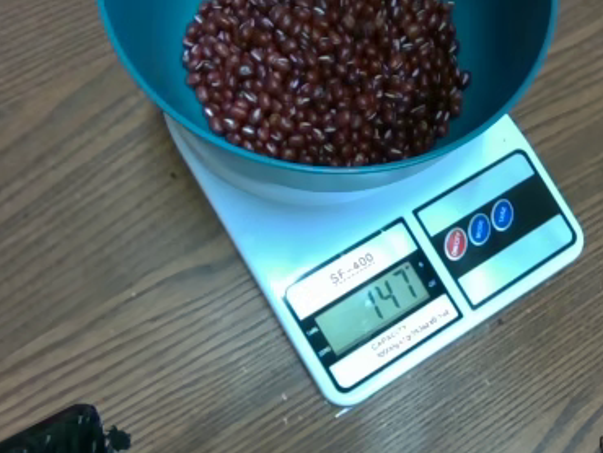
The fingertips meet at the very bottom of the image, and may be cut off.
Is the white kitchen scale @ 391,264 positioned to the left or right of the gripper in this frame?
right

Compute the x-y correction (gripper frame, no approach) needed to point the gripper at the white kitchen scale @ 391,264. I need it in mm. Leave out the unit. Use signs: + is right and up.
(12, -44)

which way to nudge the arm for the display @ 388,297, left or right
right

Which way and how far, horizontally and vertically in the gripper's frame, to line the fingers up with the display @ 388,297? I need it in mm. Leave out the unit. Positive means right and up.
(10, -56)

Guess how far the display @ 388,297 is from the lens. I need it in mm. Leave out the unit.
247

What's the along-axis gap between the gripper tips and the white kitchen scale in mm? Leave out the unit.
150

